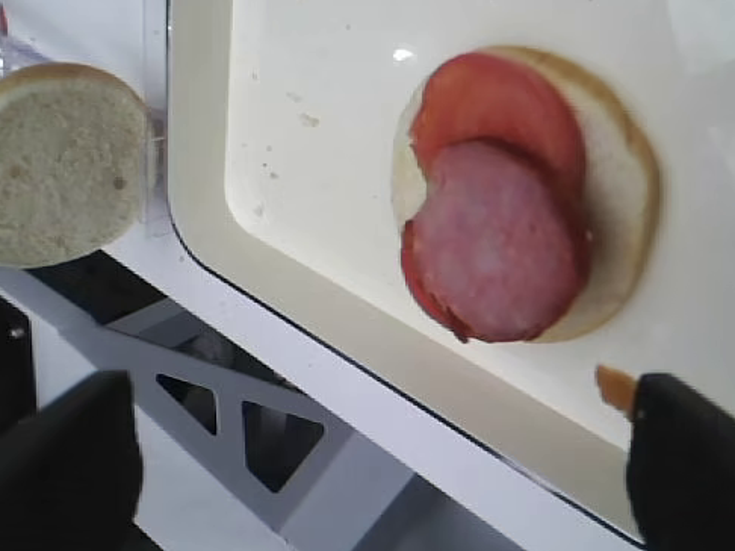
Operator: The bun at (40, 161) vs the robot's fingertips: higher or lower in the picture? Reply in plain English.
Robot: In the picture, the bun at (40, 161) appears higher than the robot's fingertips.
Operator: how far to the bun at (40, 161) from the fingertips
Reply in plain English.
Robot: The fingertips are 24.0 centimetres from the bun at (40, 161).
